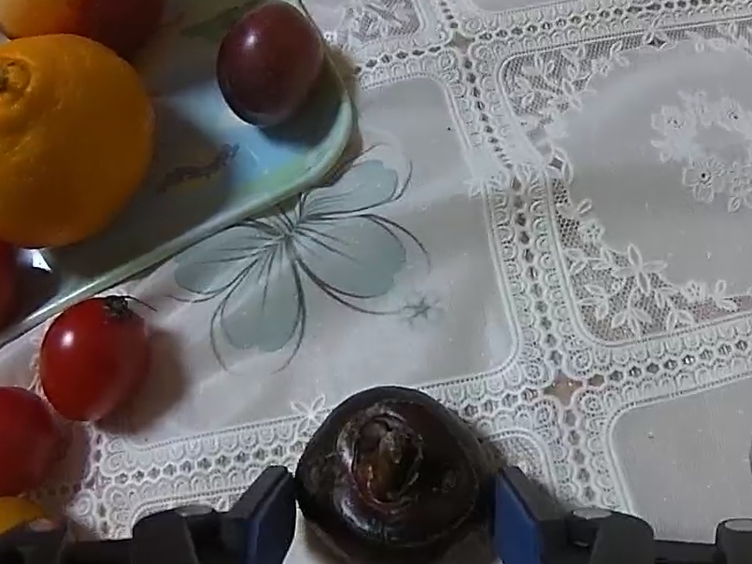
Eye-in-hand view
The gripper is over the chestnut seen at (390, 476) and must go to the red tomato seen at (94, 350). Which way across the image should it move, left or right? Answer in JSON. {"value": "left"}
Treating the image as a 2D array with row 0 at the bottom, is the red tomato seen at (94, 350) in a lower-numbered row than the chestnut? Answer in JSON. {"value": "no"}
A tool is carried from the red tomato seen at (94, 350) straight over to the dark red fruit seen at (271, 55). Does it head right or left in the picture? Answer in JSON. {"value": "right"}
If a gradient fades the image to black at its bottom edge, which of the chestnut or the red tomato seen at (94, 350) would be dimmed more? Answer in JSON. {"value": "the chestnut"}
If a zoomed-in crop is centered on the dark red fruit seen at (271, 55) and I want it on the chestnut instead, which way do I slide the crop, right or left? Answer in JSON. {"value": "right"}
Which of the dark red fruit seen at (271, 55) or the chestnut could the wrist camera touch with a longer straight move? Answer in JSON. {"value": "the dark red fruit"}
